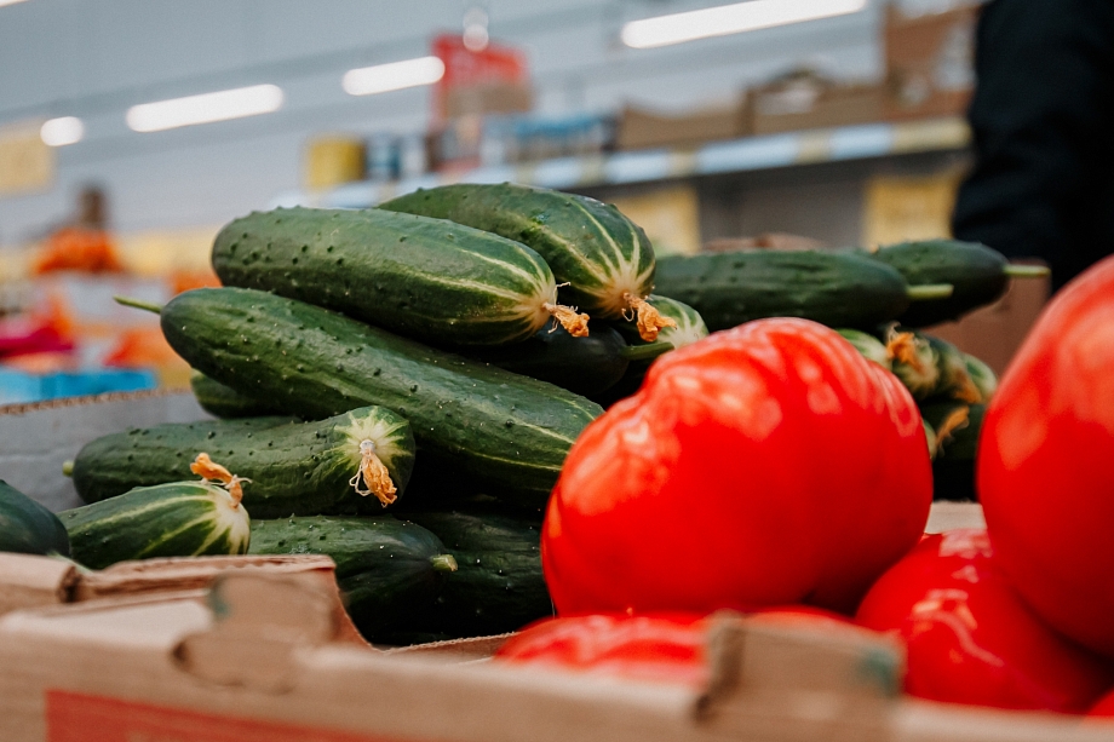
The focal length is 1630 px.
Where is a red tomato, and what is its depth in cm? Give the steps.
Location: (741, 482)
Edge pixels: (541, 547), (919, 420)
Apparent size = sqrt((919 - 541)**2 + (547 - 420)**2) = 399 px
Real size ~ 9.0 cm
Distance = focal length * real size / apparent size = 1630 * 9.0 / 399 = 36.8 cm
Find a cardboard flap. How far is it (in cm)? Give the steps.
Location: (260, 630)
Edge pixels: (182, 668), (334, 591)
Apparent size = sqrt((334 - 182)**2 + (668 - 591)**2) = 170 px
Real size ~ 3.5 cm
Distance = focal length * real size / apparent size = 1630 * 3.5 / 170 = 33.6 cm
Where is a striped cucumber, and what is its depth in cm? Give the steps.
Location: (383, 375)
Edge pixels: (161, 310), (568, 448)
Apparent size = sqrt((568 - 161)**2 + (448 - 310)**2) = 430 px
Real size ~ 12.0 cm
Distance = focal length * real size / apparent size = 1630 * 12.0 / 430 = 45.5 cm
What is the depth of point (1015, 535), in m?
0.346
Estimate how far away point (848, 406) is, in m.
0.368
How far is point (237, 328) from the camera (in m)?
0.467
